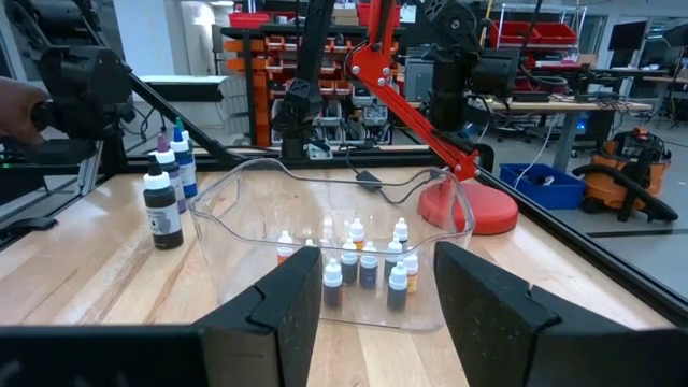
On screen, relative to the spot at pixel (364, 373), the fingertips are higher.
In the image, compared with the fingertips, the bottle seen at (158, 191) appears higher.
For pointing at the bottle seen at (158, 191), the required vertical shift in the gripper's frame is down.
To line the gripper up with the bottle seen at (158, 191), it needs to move 238 millimeters to the left.
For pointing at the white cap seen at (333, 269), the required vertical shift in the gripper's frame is down.
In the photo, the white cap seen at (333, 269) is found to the left of the gripper.
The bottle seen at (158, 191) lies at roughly 417 millimeters from the camera.
